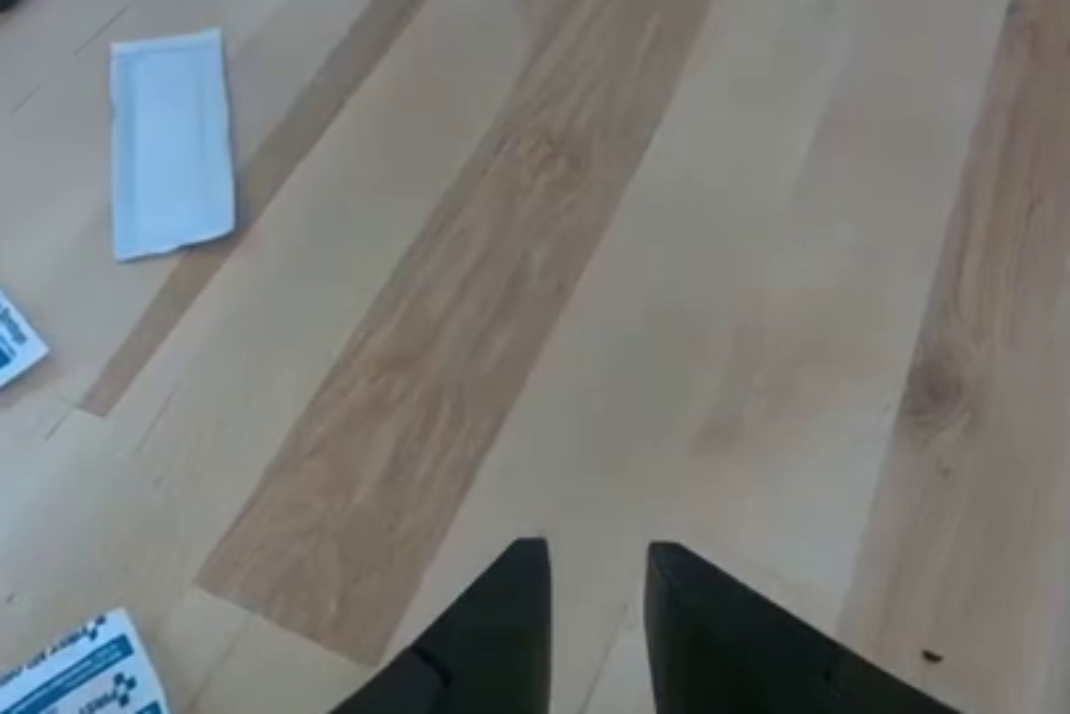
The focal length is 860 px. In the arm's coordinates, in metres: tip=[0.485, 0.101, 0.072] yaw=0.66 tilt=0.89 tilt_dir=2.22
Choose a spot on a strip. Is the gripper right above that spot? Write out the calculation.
Strip: at (80, 699)
Spot straight below the gripper: (561, 709)
Offset right in the picture ≈ -0.098 m
Offset up in the picture ≈ 0.000 m
Picture right, in the arm's axes = (cos(yaw), sin(yaw)) = (cos(0.66), sin(0.66)) = (0.790, 0.613)
Picture up, in the arm's axes = (-sin(yaw), cos(yaw)) = (-0.613, 0.790)
Move = offset right · picture right + offset up · picture up = -0.098 · (0.790, 0.613) + 0.000 · (-0.613, 0.790) = (-0.077, -0.060) m
Goal = tip + move = (0.485, 0.101) + (-0.077, -0.060) = (0.408, 0.041) m
Distance to move = √((-0.077)² + (-0.060)²) = 0.098 m
Lined up (within 0.02 m)? 0.098 ≥ 0.02, so no
